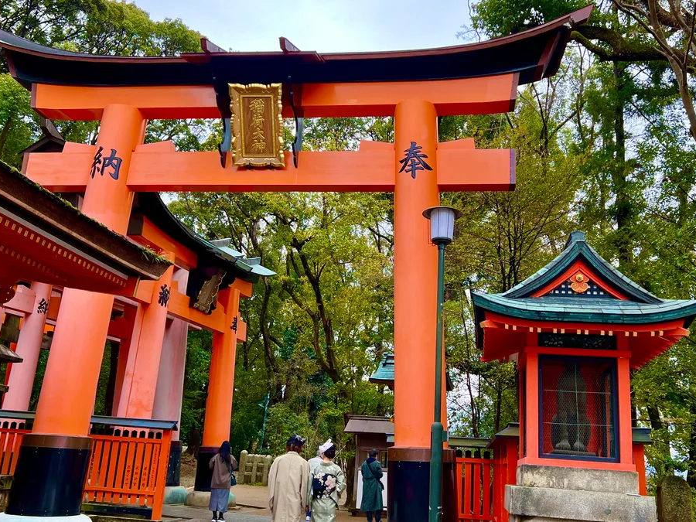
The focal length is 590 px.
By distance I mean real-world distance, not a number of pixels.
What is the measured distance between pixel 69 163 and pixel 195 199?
12190 millimetres

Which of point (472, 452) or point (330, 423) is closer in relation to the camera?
point (472, 452)

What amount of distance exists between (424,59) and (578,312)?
447 cm

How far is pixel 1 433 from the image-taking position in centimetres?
932

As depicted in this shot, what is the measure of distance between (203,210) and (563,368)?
53.0ft

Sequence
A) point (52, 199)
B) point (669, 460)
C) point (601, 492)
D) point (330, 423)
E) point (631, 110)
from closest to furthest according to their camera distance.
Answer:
point (52, 199), point (601, 492), point (669, 460), point (631, 110), point (330, 423)

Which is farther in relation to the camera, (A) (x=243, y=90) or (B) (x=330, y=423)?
(B) (x=330, y=423)

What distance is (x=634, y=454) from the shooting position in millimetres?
7944

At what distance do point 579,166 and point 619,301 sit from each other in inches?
304

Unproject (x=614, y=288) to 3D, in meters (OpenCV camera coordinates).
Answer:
(3.48, 0.35, 7.57)

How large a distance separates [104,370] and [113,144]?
53.3ft

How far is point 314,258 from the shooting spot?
1687cm

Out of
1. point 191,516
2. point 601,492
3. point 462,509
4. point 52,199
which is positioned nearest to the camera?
point 52,199

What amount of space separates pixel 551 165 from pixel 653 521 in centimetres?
907

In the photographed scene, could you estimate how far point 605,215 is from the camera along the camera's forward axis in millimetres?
15685

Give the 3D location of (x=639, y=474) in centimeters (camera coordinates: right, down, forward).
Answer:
(409, 299, 810)

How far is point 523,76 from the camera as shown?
901 cm

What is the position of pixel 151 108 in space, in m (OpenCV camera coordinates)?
(-3.17, -2.47, 9.80)

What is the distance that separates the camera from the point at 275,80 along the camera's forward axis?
907 centimetres

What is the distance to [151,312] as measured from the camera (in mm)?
11670

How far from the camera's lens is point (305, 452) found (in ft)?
64.2

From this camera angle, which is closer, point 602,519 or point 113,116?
point 602,519

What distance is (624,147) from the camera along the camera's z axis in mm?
16345
